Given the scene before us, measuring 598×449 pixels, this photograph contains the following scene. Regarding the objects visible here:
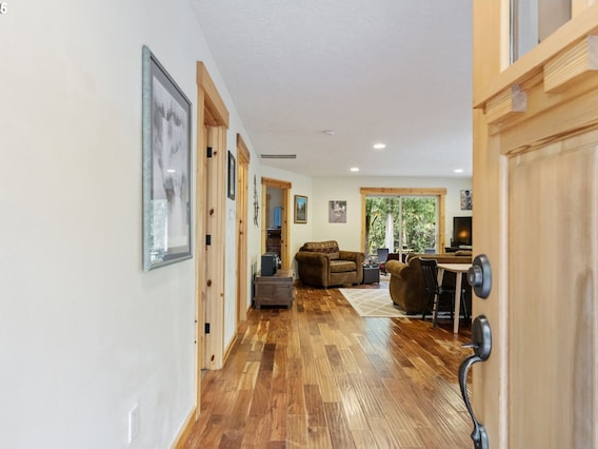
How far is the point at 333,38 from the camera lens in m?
2.36

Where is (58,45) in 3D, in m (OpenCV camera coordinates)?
(-0.58, -0.43, 0.90)

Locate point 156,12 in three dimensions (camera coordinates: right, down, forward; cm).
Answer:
(-59, -88, 154)

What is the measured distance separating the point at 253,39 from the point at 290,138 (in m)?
2.64

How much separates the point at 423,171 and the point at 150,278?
730 centimetres

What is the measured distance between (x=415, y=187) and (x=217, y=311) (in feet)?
23.1

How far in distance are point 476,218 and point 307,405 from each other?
205 cm

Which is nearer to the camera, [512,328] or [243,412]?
[512,328]

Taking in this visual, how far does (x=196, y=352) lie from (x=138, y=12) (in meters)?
1.76

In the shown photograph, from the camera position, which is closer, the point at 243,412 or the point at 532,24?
the point at 532,24

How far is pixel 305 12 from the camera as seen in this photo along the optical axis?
2072mm

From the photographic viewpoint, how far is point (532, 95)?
56 centimetres

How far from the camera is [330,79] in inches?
119

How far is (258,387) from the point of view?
267cm

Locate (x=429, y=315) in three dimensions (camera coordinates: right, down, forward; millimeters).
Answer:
(1773, 1241, 5096)

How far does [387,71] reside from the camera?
2.86 metres

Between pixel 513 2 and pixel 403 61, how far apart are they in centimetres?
224

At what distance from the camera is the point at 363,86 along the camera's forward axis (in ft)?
10.5

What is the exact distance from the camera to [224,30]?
2279mm

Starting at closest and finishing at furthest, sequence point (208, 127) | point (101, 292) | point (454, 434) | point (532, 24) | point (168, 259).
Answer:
point (532, 24), point (101, 292), point (168, 259), point (454, 434), point (208, 127)

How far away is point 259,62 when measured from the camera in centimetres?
273

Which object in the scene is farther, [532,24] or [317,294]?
[317,294]

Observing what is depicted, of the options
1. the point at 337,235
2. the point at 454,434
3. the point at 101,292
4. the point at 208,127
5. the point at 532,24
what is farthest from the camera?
the point at 337,235
